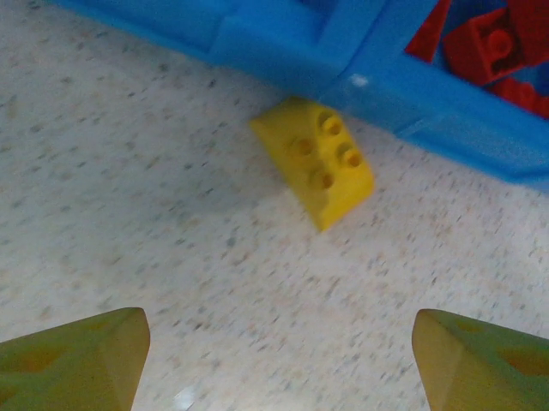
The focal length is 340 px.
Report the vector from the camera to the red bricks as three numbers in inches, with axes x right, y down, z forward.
(4.3, -3.2, 6.6)

